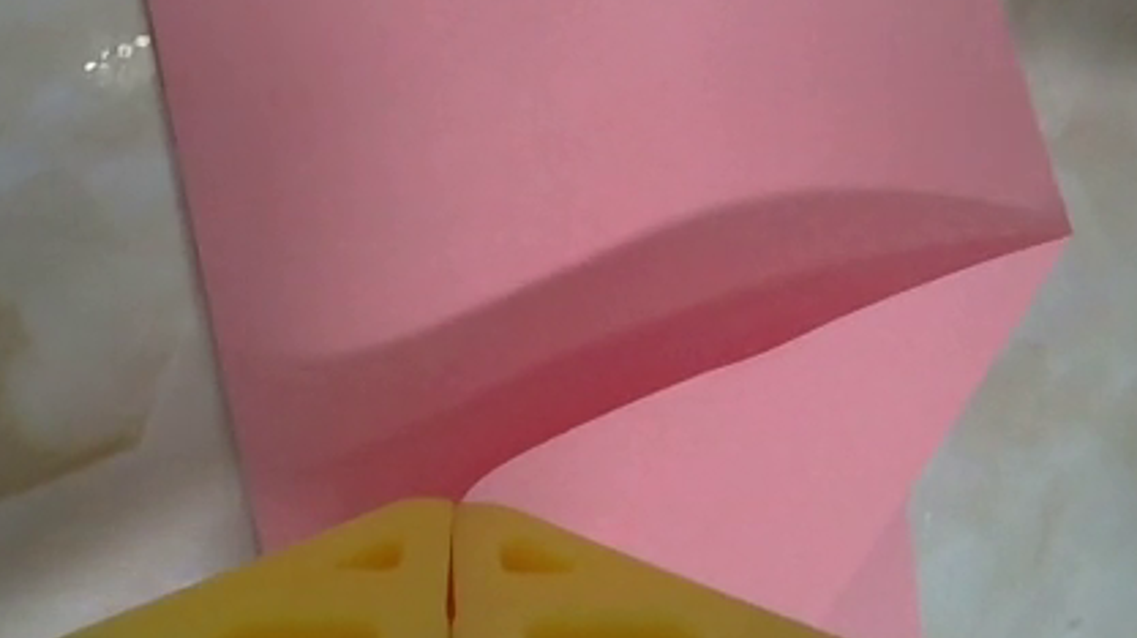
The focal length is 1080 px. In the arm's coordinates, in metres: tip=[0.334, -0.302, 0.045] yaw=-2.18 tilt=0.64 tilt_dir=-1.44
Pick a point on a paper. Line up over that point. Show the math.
Paper: pixel (587, 58)
Spot straight below the gripper: (332, 462)
Gap right in the image ≈ 0.032 m
Gap up in the image ≈ 0.045 m
Image right, in the arm's axes = (cos(yaw), sin(yaw)) = (cos(-2.18), sin(-2.18)) = (-0.572, -0.820)
Image up, in the arm's axes = (-sin(yaw), cos(yaw)) = (0.820, -0.572)
Move = gap right × image right + gap up × image up = 0.032 × (-0.572, -0.820) + 0.045 × (0.820, -0.572) = (0.019, -0.052) m
New position = tip + move = (0.334, -0.302) + (0.019, -0.052) = (0.353, -0.354) m
Distance to move = √(0.019² + (-0.052)²) = 0.055 m
Lined up to begin with (within 0.02 m)? 0.055 ≥ 0.02, so no
